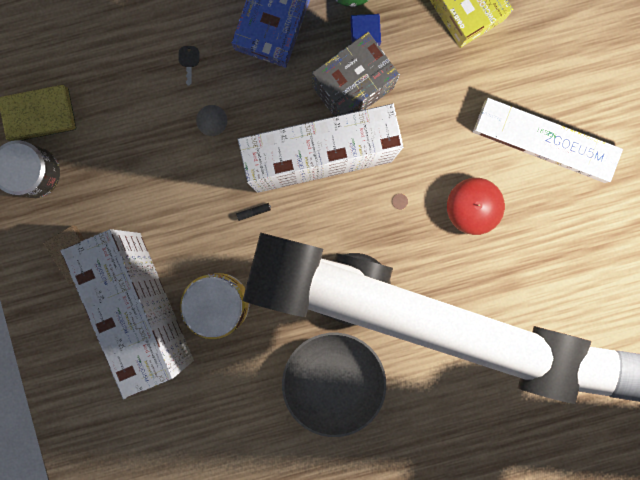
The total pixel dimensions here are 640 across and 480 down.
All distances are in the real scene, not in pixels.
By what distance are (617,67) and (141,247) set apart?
651 mm

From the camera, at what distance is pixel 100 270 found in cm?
174.7

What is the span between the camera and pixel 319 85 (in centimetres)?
190.9

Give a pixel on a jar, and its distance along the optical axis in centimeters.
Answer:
(214, 305), 189.4 centimeters

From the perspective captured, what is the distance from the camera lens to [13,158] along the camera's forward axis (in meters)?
1.923

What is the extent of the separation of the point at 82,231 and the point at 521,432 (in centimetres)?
62.0

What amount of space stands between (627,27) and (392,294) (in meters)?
0.548

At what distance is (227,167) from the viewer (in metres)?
2.045

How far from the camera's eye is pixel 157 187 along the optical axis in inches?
80.50

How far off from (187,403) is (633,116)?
26.84 inches

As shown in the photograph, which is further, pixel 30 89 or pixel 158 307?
pixel 30 89

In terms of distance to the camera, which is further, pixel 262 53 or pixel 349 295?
pixel 262 53

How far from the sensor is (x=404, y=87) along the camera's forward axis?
6.712ft

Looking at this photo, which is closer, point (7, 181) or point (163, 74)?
point (7, 181)

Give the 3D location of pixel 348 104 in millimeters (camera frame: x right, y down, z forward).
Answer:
(34, -160, 1881)

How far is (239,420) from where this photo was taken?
204.2 centimetres

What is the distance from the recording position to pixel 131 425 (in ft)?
6.698

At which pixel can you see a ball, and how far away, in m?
(211, 120), 2.006 m

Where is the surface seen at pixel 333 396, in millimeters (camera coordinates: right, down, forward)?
(17, 201, 2038)
